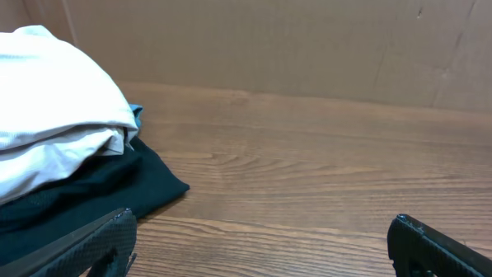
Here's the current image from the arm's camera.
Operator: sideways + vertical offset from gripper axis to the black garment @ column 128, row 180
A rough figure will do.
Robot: It's 15 centimeters left and 11 centimeters down in the gripper's frame.
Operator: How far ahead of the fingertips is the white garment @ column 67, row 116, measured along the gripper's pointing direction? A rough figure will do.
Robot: It's 15 centimeters.
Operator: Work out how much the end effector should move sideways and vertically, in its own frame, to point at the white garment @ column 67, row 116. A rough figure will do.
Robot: It's 18 centimeters left and 2 centimeters down.
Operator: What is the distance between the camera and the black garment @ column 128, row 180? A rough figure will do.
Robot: Somewhere near 29 centimeters.
